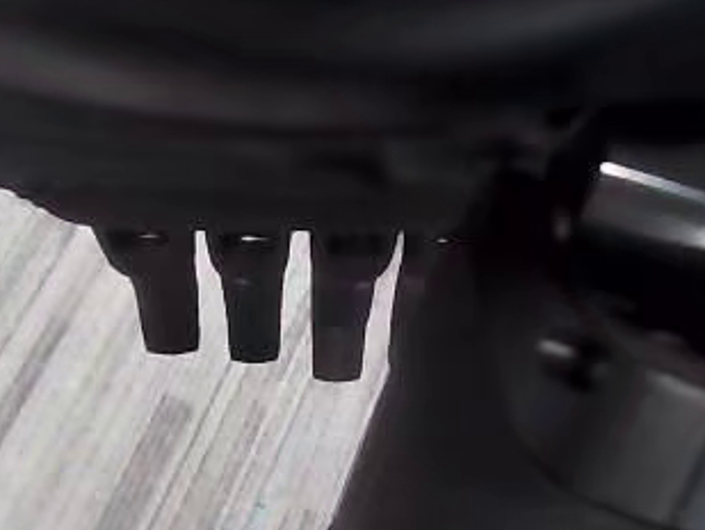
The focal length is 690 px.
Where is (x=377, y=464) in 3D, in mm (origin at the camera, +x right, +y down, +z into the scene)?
(3, 20, 68)

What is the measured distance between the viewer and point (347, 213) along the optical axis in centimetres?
6.8

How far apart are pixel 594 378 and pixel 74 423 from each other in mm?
606

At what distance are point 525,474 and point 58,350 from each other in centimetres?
61.8

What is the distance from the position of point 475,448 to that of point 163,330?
122mm

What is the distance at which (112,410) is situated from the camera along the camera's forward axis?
0.591 meters

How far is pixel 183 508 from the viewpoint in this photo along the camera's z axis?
57.0cm

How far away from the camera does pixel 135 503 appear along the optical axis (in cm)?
56.4

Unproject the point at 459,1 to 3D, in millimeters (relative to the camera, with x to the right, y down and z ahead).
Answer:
(7, -17, 49)

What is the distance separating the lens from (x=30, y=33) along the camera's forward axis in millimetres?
52

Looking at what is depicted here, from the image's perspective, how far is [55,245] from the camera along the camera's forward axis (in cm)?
63.9

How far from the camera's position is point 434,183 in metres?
0.063

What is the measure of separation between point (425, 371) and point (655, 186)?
0.024m

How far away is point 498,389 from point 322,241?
62 mm

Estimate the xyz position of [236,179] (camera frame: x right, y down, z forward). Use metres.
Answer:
(-0.011, -0.008, 0.063)

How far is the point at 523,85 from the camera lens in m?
0.053

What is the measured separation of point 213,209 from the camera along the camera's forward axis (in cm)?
6.8

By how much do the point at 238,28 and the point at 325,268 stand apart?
7.5 centimetres
